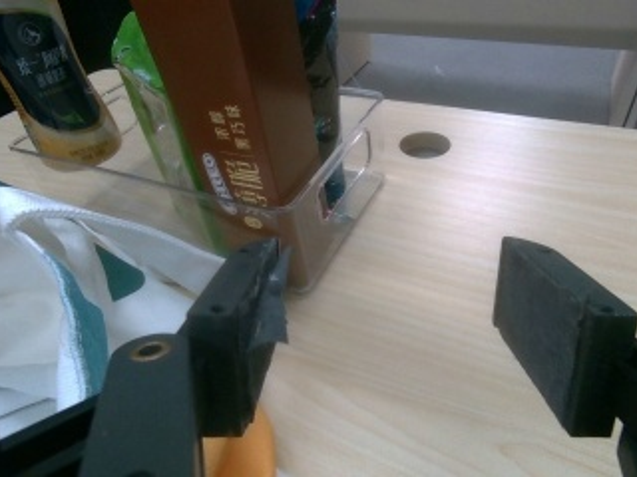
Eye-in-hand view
Along the camera's viewing axis, point (566, 159) is 368 mm out.
As far as I can tell, point (347, 315) is 280 mm from the camera.
Looking through the camera, point (243, 66) is about 196 mm away.
Of point (508, 90) and point (243, 450), the one sitting further away is point (508, 90).
The distance between the lens and point (446, 382) is 235 mm.
